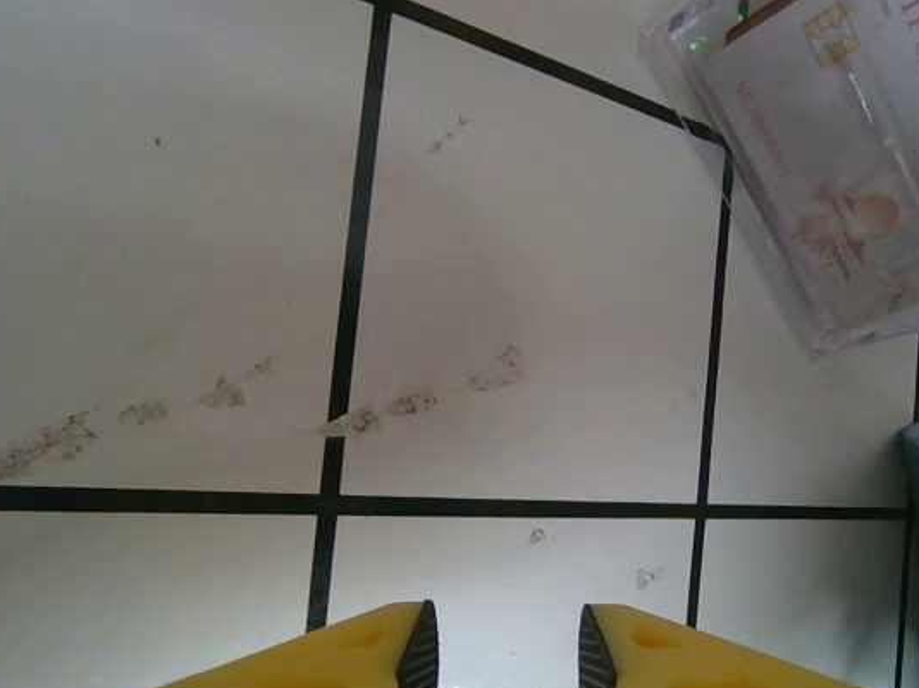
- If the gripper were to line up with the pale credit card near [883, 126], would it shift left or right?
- Right.
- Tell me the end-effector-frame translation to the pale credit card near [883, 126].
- Right: 3.5 in, up: 2.2 in, forward: 4.1 in.
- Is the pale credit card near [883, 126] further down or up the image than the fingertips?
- Up.
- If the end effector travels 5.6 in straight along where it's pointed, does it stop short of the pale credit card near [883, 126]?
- No.
